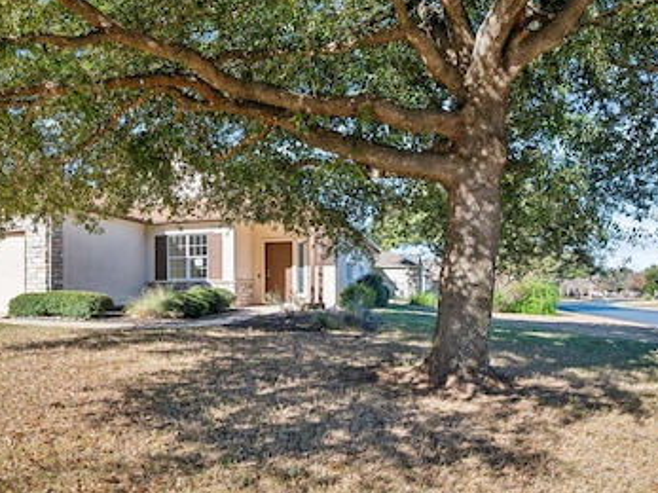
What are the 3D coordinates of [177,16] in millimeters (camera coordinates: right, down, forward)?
(-1844, -2746, 6590)

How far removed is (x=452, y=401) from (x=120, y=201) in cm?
729

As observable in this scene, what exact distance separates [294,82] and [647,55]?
186 inches

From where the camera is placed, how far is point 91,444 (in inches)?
173

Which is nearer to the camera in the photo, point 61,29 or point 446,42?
point 61,29

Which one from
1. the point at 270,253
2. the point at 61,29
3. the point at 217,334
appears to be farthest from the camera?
the point at 270,253

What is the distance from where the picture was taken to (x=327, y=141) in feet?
21.7

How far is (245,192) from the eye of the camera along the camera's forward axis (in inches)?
403

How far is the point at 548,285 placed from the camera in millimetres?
29376

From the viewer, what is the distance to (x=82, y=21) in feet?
20.5

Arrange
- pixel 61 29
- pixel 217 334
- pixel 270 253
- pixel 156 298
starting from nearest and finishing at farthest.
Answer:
pixel 61 29 < pixel 217 334 < pixel 156 298 < pixel 270 253

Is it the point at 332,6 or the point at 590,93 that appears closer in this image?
the point at 332,6

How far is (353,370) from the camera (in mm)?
7707

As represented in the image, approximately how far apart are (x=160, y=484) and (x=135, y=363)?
428 cm

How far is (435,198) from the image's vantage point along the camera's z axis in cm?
914

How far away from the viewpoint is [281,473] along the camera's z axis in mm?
4134

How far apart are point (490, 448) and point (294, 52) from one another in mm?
4691

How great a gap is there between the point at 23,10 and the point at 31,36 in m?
1.38

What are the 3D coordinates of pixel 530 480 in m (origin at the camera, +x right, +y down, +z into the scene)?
(1.43, 1.73, 4.34)

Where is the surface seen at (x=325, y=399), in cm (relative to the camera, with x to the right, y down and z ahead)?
(-8, 171, 624)

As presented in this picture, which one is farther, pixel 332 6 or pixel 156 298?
pixel 156 298

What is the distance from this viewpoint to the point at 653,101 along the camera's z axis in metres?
8.92

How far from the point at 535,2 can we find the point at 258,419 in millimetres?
6003
